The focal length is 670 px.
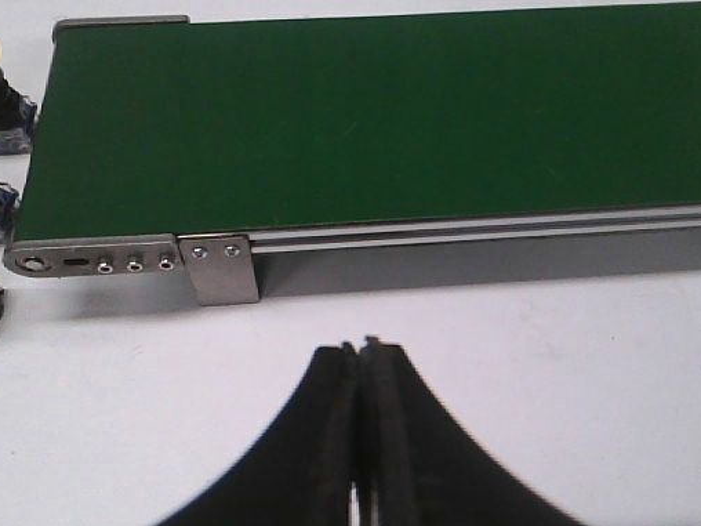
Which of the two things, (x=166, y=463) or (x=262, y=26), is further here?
(x=262, y=26)

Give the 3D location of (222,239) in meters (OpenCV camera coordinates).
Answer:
(-0.062, -0.011, 0.328)

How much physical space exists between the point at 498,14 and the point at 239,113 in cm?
17.3

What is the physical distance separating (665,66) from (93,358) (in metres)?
0.361

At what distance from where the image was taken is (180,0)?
0.513m

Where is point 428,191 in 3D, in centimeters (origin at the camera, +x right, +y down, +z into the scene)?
(4.0, -3.6, 34.1)

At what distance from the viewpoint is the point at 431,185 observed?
343mm

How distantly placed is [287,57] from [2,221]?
7.39 inches

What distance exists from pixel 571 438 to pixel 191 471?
19.3cm

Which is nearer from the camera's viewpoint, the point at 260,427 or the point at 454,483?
the point at 454,483

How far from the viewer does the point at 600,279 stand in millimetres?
398

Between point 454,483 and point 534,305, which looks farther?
point 534,305

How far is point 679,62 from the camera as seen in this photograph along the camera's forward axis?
391 mm

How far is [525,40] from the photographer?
1.308 ft

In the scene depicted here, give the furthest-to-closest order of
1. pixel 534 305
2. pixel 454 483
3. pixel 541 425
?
pixel 534 305
pixel 541 425
pixel 454 483

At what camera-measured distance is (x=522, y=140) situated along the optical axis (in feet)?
1.180

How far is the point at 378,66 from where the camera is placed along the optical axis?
385 millimetres

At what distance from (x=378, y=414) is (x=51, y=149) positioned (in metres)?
0.310

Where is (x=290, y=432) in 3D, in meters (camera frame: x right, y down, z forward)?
(-0.008, 0.022, 0.089)

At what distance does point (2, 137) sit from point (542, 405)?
1.168 ft

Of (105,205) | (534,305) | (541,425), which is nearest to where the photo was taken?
(105,205)

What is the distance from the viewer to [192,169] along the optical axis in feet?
1.134

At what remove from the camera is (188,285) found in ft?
1.281
